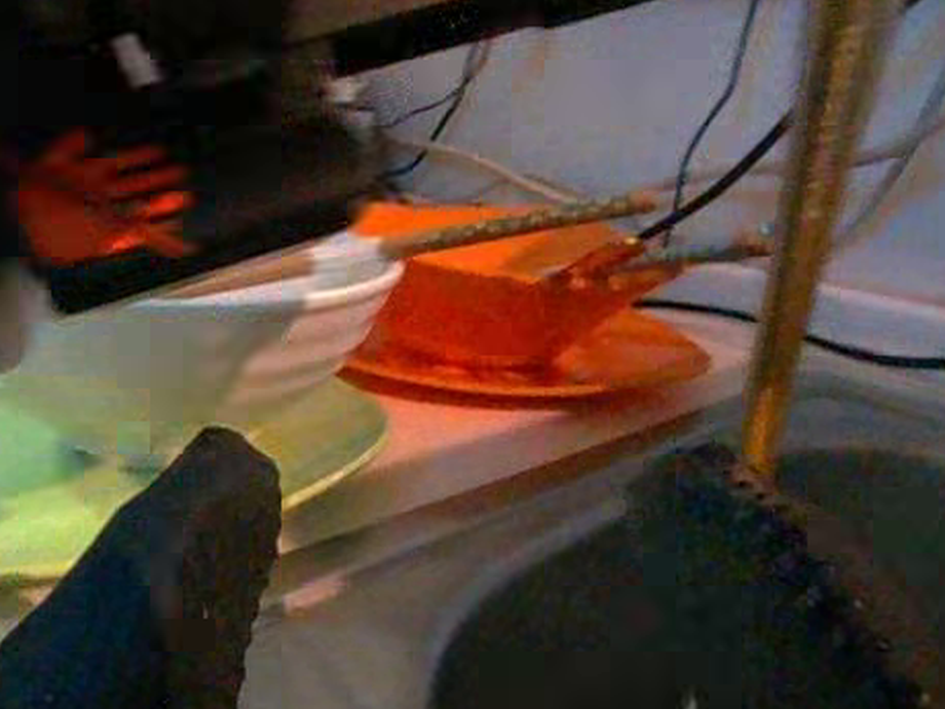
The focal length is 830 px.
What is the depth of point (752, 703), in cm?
7.5
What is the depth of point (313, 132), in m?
0.064
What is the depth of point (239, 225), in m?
0.065
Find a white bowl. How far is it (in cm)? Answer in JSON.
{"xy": [128, 379], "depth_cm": 21.1}
